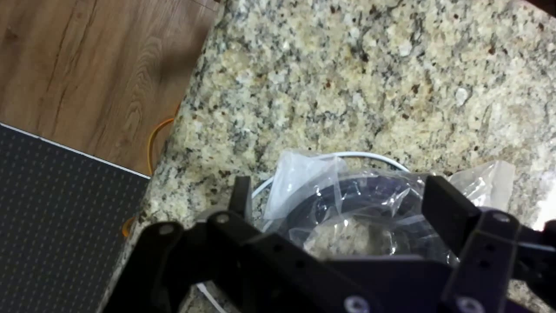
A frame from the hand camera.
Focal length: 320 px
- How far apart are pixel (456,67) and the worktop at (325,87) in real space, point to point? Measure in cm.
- Roughly 9.6 centimeters.
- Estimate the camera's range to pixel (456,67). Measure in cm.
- Roughly 22.6 centimeters.
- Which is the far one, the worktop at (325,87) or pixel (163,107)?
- Pixel (163,107).
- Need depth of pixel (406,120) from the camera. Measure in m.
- Roughly 0.227 meters.
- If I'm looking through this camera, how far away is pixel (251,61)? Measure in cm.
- Roughly 20.7 centimeters.
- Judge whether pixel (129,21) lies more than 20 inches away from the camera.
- Yep.
